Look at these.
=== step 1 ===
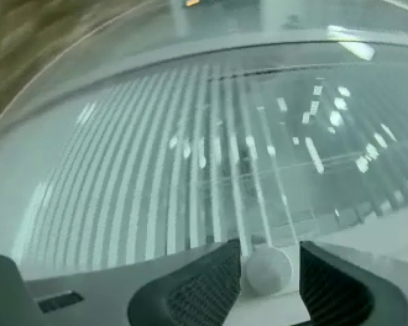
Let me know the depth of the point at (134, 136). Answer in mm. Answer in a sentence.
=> It's 295 mm away.
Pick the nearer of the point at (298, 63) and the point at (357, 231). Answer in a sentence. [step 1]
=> The closer one is the point at (357, 231).
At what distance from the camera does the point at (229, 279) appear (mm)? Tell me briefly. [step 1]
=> 94 mm from the camera.
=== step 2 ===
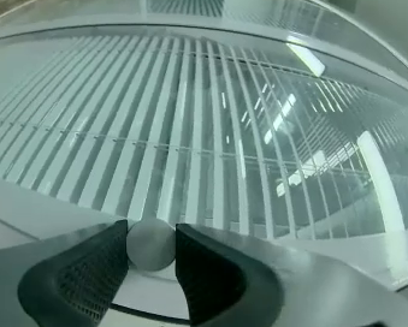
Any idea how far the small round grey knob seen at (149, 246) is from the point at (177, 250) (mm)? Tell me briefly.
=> Around 17 mm, point to point.
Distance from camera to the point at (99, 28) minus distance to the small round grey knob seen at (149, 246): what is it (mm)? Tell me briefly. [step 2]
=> By about 197 mm.
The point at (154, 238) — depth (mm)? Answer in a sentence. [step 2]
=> It's 108 mm away.
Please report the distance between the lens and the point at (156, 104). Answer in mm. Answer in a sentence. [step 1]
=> Its depth is about 328 mm.
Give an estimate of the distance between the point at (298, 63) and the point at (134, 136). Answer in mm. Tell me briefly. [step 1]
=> approx 313 mm
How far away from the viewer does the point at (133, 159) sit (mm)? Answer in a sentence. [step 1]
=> The depth is 265 mm.
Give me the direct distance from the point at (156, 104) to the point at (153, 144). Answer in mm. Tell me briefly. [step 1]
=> Around 94 mm.
